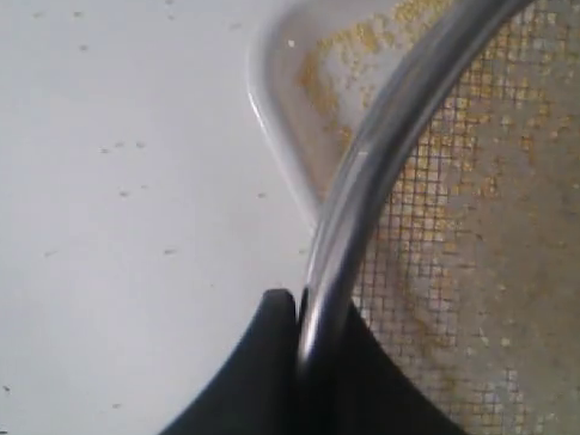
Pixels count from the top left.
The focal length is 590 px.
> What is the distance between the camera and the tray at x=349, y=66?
~19.9 cm
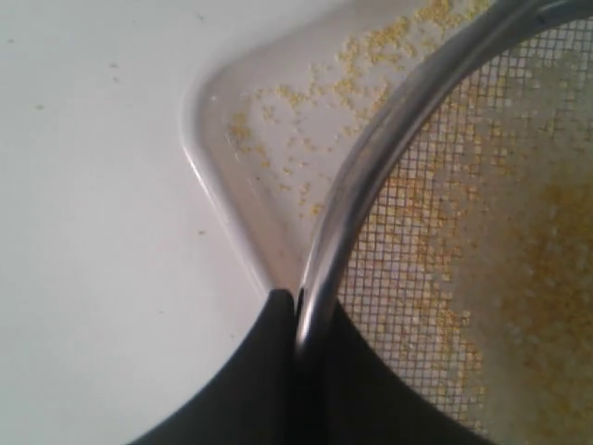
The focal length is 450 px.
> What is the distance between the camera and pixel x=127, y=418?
~19.0 cm
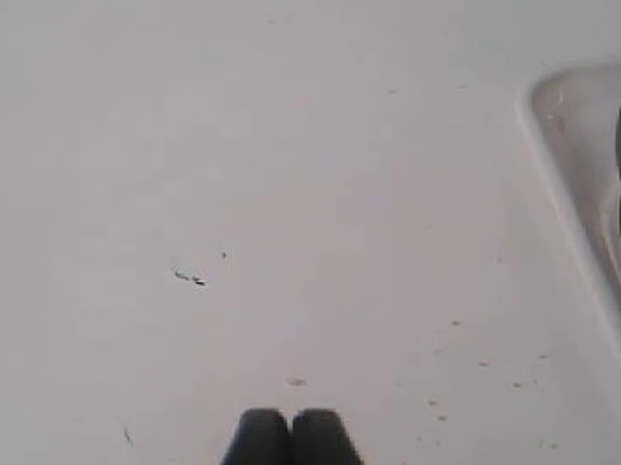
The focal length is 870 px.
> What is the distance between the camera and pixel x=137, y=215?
~34.6 cm
